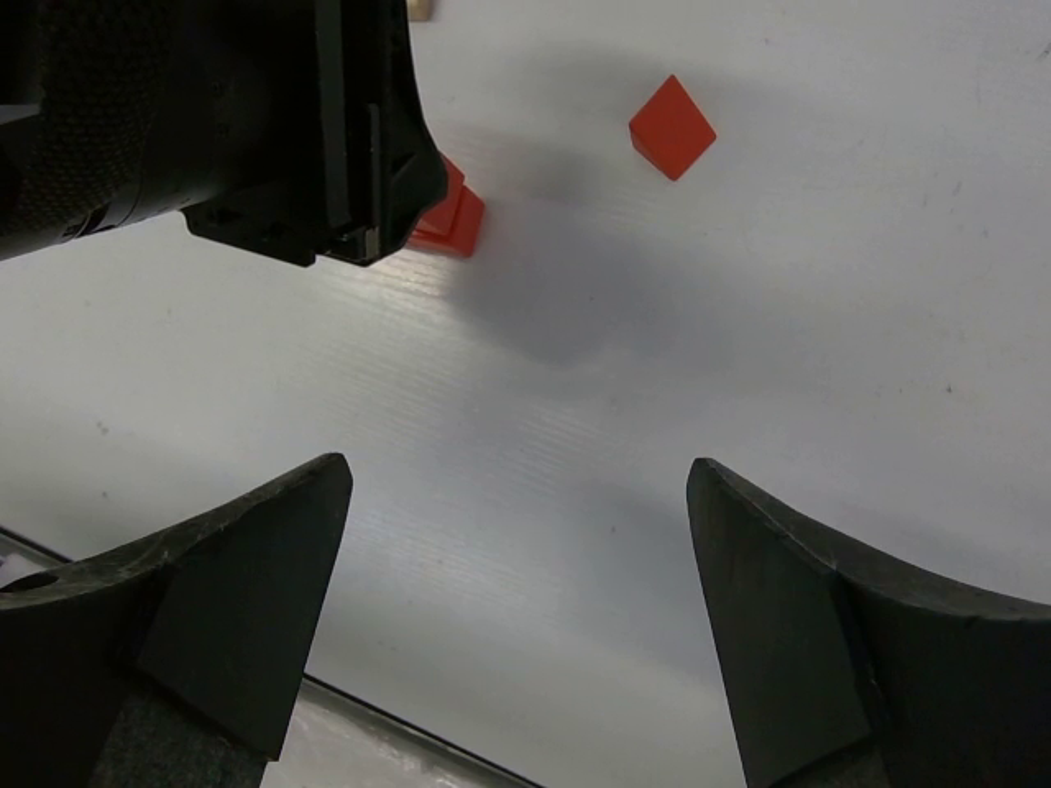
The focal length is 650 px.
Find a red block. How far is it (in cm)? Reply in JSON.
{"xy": [674, 132], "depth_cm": 29.7}
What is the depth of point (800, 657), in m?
0.084
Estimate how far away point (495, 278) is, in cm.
33.0
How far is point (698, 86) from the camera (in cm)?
30.8
